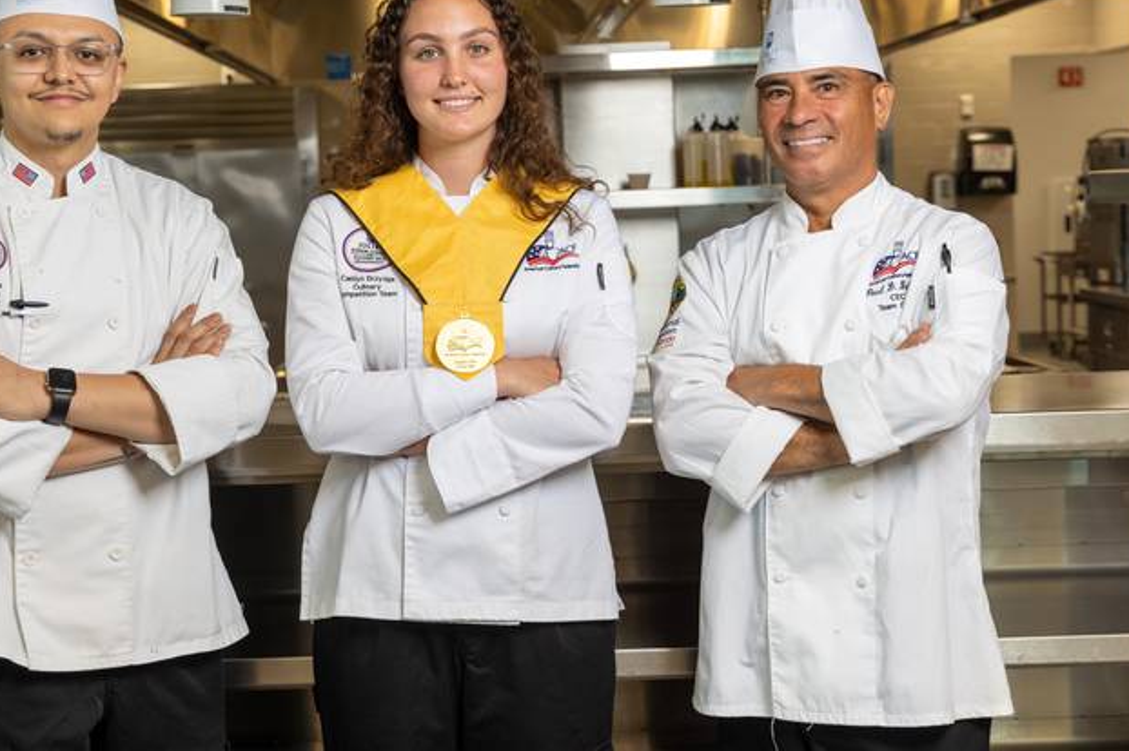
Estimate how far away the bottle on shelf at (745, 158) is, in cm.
482.4
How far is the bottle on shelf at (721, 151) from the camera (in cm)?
486.3
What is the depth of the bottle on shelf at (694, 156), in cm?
491.0
